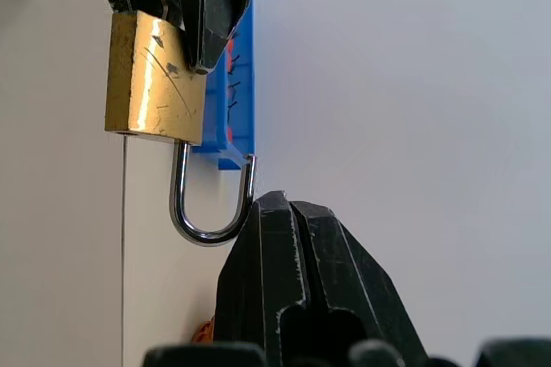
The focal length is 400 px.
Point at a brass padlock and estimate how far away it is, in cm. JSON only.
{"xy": [154, 94], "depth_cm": 8.8}
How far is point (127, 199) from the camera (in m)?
0.333
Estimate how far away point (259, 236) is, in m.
0.071
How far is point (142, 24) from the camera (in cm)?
8.5
